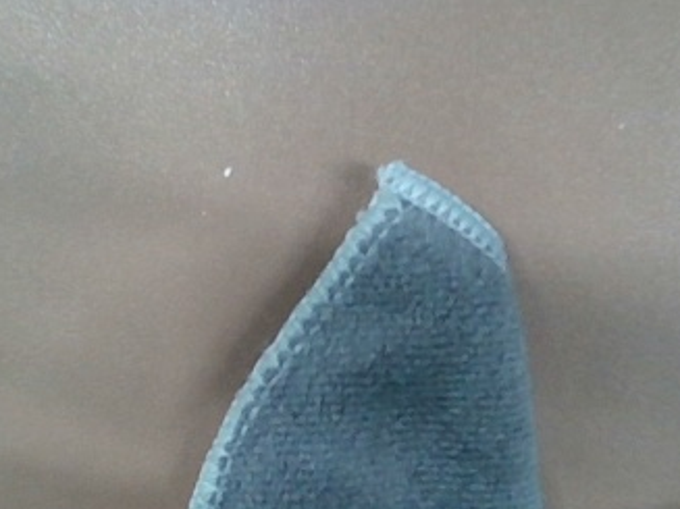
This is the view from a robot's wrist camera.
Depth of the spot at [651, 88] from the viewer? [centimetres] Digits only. 16
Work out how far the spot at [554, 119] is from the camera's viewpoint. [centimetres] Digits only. 16
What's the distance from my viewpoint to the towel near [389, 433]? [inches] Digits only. 6
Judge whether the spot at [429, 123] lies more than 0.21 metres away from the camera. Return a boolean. false
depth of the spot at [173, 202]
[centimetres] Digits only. 16
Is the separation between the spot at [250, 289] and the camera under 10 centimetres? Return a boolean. false
